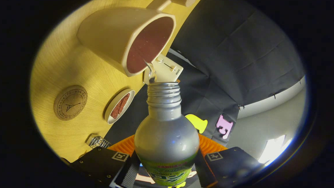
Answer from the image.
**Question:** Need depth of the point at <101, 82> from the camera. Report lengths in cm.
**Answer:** 18.1 centimetres

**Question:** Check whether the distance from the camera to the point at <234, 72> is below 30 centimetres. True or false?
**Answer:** false

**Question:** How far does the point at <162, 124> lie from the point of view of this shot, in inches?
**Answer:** 3.0 inches

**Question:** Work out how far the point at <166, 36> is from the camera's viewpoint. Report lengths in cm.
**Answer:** 8.6 centimetres

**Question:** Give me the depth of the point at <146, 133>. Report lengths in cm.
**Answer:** 7.6 centimetres

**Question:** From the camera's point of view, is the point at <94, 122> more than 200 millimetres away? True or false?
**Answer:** true

